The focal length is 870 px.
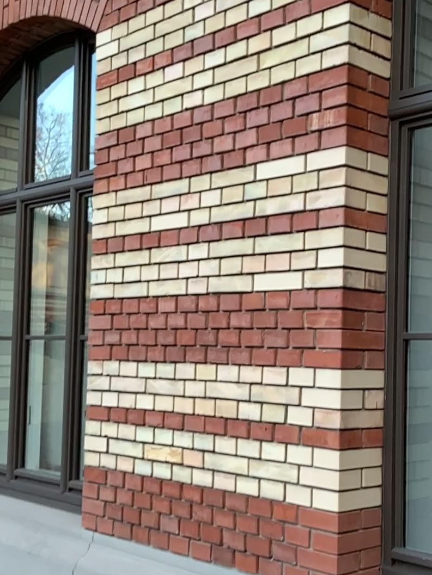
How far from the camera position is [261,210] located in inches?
128

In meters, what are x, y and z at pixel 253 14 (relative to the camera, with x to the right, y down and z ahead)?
(0.15, -1.06, 3.38)

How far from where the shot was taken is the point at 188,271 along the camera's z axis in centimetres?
357

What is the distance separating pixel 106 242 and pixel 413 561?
6.53 ft

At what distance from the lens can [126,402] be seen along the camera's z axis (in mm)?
3841

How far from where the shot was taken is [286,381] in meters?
3.11

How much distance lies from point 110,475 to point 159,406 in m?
0.48

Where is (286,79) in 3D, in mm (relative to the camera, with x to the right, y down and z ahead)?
(260, -770, 3215)

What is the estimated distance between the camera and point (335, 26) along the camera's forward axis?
306 cm

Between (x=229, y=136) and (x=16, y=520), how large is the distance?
2.28 metres

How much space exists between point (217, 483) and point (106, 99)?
189cm

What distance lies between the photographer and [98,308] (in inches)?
161

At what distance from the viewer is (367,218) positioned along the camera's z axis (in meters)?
2.90

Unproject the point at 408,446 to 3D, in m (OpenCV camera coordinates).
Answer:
(0.73, 0.61, 3.25)

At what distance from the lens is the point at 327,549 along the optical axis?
115 inches

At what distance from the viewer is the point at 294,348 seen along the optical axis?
3097 mm
